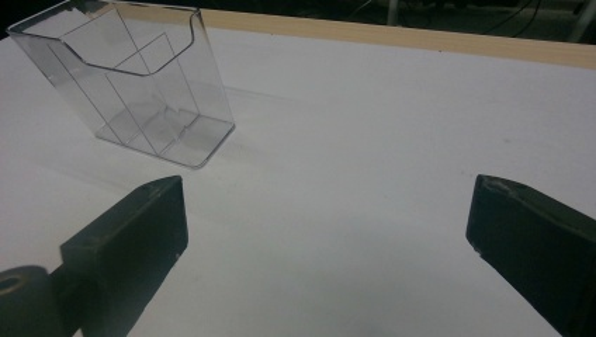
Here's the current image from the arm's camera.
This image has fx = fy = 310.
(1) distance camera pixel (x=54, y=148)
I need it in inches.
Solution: 11.0in
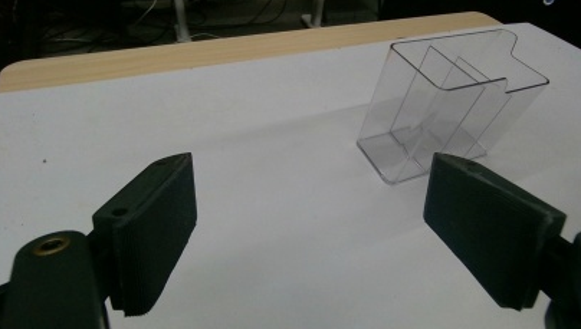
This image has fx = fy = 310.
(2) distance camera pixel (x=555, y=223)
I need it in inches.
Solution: 2.6in
